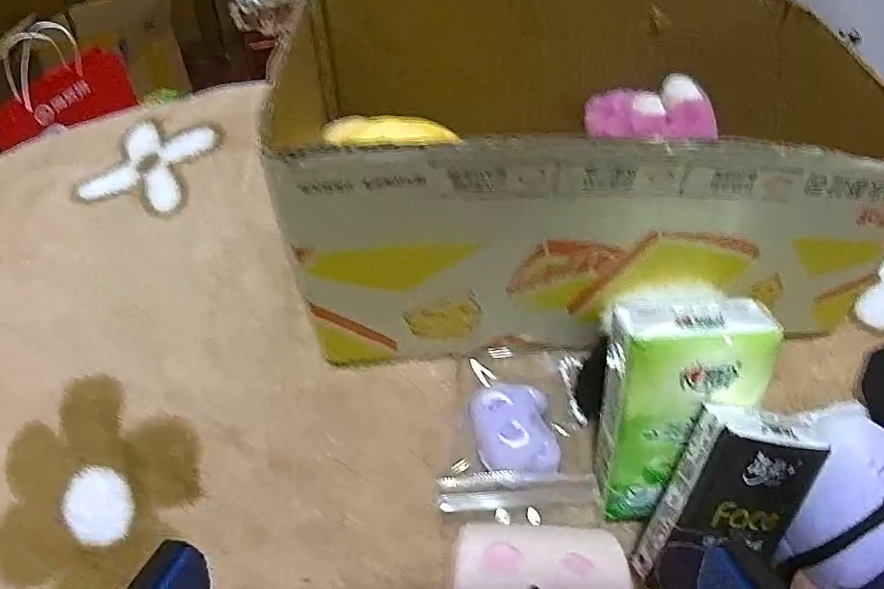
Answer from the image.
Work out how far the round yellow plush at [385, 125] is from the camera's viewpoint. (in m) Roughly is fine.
around 0.23 m
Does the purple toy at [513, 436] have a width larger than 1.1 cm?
yes
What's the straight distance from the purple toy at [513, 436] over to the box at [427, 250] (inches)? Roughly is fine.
around 3 in
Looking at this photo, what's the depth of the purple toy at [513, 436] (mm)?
around 210 mm
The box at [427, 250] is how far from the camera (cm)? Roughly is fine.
around 18 cm
